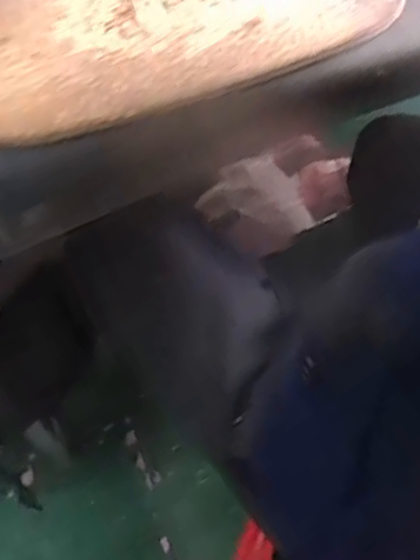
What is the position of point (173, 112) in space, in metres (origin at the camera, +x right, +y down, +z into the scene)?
(-0.024, -0.116, 0.507)

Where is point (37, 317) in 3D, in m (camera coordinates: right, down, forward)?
(-0.164, 0.034, 0.734)

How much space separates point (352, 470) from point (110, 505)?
786 mm

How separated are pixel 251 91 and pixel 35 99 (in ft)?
0.481

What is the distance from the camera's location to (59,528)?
3.668 feet

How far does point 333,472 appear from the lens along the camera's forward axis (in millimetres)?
424

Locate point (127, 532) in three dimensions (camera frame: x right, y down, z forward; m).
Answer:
(-0.116, 0.368, 1.114)

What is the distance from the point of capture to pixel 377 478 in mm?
402

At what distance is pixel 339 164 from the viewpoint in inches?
50.45

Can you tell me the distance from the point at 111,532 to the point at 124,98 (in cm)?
78.9

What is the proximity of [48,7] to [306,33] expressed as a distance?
190 millimetres

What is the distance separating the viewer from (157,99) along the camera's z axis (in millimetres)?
500

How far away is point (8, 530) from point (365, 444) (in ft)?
2.908

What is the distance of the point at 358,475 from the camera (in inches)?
16.18

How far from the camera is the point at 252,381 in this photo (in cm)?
52.0

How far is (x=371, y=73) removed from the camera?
546 millimetres

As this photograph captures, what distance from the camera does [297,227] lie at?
4.160 ft
